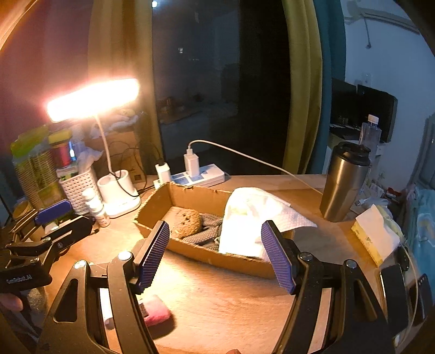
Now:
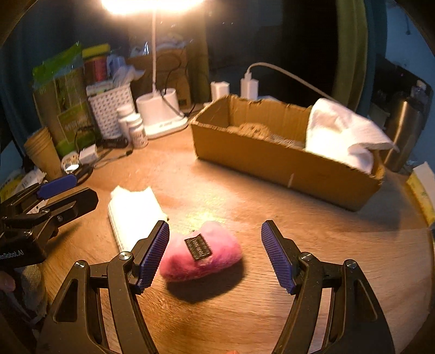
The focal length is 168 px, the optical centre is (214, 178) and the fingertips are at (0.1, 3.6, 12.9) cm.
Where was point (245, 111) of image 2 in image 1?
[182, 194]
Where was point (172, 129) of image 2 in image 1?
[128, 210]
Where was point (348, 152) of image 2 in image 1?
[254, 241]
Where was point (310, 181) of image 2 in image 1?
[224, 263]
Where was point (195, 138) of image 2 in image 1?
[139, 229]
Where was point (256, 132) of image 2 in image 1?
[186, 220]
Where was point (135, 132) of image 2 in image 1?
[98, 216]
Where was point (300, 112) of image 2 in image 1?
[227, 194]
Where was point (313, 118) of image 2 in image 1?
[228, 210]
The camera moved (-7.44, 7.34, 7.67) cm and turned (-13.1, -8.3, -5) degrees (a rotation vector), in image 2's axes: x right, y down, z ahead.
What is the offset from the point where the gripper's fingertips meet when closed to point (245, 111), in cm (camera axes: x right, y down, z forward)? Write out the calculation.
Match in image 1: (182, 194)
Lens distortion: too large to triangulate
Estimated depth ≈ 29.0 cm
Right of the camera ≈ 5.7 cm
Down from the camera ≈ -12.3 cm
From the fingertips = (right, down, depth) - fingertips = (5.7, -12.3, 29.0) - (0.1, 3.6, 12.9) = (5.6, -15.9, 16.1) cm
Is that point where the fingertips would close? no
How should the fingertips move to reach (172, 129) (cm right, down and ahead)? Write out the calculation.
Match in image 1: (128, 210)
Lens distortion: too large to triangulate
Estimated depth ≈ 32.6 cm
Right of the camera ≈ -8.6 cm
Down from the camera ≈ -9.9 cm
From the fingertips = (right, down, depth) - fingertips = (-8.6, -9.9, 32.6) - (0.1, 3.6, 12.9) = (-8.7, -13.5, 19.7) cm
Is that point where the fingertips would close? no
